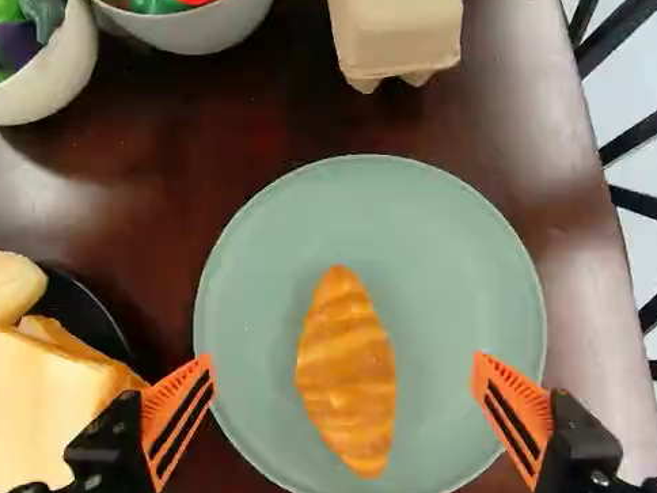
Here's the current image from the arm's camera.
Q1. Give me the signed offset of the croissant from the camera along each of the axes x right, y down, z forward, in mm.
A1. (3, 55, 203)

